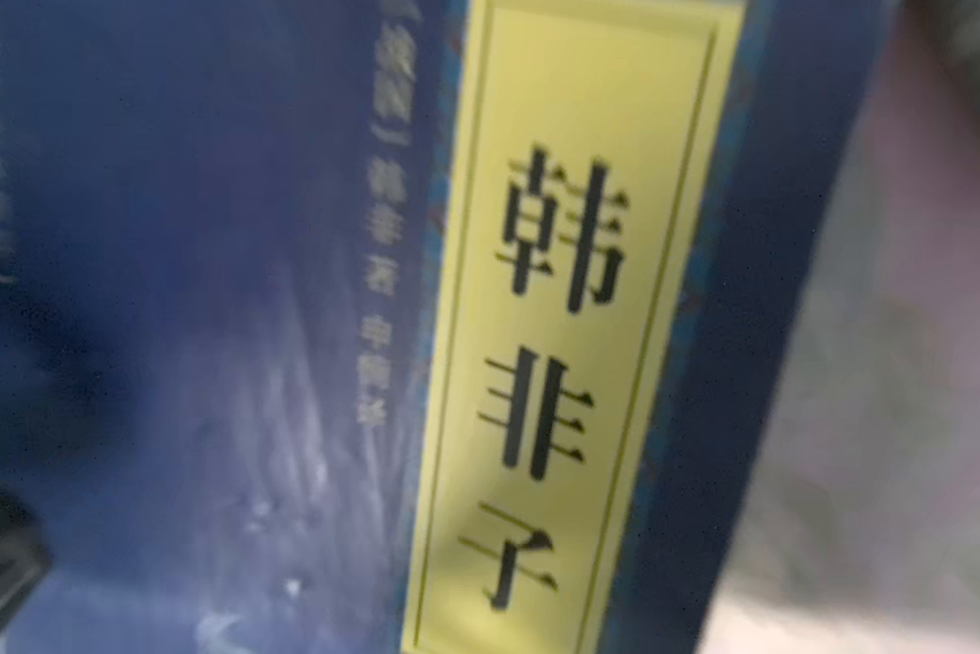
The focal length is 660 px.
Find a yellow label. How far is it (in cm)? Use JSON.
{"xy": [594, 75], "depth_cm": 8.0}
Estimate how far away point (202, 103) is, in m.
0.09
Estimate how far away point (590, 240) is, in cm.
8.7
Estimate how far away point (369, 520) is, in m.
0.11
